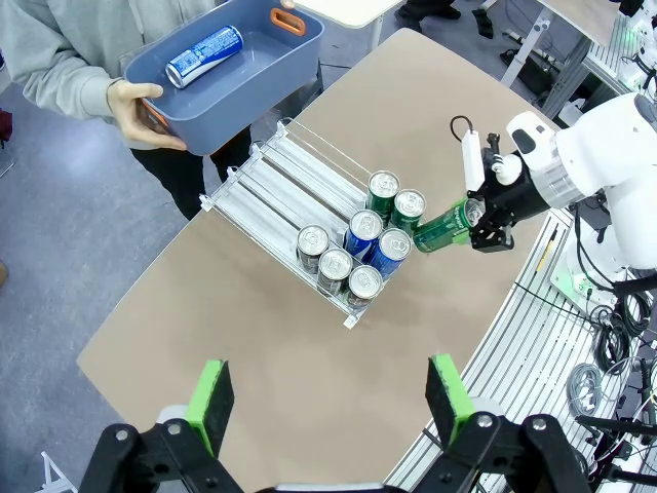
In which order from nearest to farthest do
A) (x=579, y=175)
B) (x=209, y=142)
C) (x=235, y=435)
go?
(x=579, y=175) → (x=209, y=142) → (x=235, y=435)

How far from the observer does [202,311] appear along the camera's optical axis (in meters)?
0.649

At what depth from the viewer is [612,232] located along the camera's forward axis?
0.702 m

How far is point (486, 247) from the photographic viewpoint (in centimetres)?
47.8

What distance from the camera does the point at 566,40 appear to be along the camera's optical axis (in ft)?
7.609

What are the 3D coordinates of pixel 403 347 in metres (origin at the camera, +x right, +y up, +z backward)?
(0.135, -0.178, -0.650)

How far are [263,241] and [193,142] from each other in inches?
9.47

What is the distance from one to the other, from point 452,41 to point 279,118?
4.440 ft

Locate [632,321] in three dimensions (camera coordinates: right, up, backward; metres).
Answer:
(0.880, -0.209, -0.799)

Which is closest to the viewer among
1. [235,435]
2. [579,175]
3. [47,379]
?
[579,175]

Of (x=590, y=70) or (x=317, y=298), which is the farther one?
(x=590, y=70)

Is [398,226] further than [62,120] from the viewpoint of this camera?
No

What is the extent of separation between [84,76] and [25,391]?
1701 millimetres

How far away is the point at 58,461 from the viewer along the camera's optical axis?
119.0 cm

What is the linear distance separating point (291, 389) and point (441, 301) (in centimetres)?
32.5

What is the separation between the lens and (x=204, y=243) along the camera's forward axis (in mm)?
689

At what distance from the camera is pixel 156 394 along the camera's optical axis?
0.594 metres

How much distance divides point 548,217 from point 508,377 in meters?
0.459

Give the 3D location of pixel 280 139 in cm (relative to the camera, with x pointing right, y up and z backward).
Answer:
(-10.5, 23.7, -76.3)

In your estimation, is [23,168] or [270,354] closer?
[270,354]

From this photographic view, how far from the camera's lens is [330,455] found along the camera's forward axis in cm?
58.2

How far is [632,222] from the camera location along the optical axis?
348mm

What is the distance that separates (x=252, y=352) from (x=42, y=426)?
1.535 m
